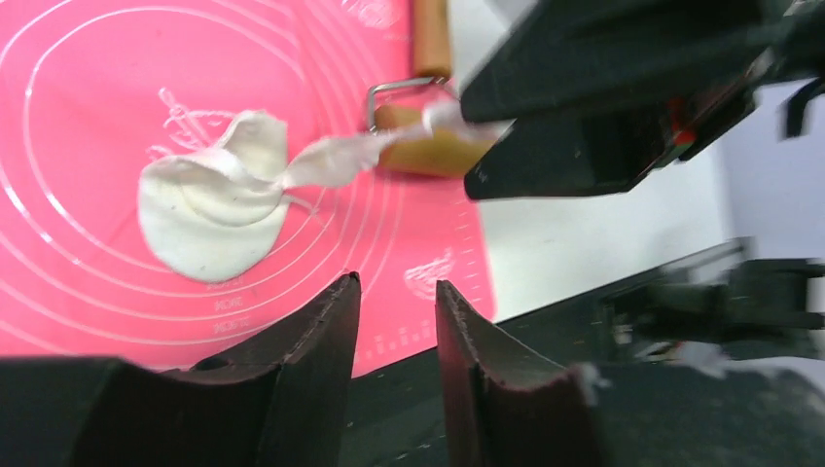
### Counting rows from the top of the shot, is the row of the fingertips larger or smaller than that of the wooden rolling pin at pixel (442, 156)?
Larger

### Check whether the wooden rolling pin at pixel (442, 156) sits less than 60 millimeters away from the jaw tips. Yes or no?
No

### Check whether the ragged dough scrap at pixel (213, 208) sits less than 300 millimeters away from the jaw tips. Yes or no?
Yes

